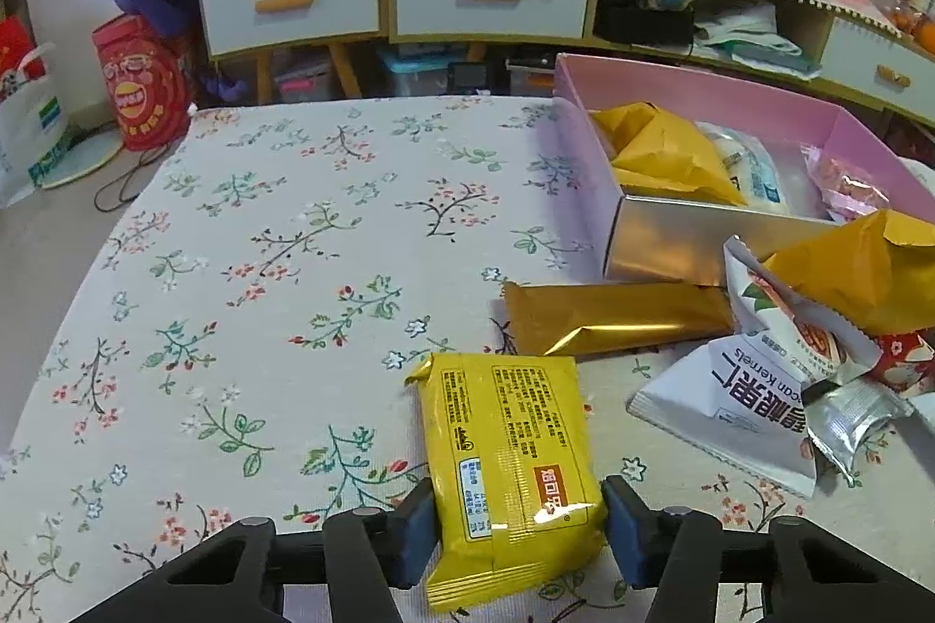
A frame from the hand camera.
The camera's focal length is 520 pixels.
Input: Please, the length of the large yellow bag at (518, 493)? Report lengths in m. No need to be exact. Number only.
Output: 0.07
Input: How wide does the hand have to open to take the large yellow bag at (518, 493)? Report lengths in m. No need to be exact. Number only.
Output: 0.04
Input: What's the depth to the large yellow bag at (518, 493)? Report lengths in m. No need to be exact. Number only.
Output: 0.14
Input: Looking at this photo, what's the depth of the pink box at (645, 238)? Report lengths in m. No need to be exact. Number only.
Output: 0.21
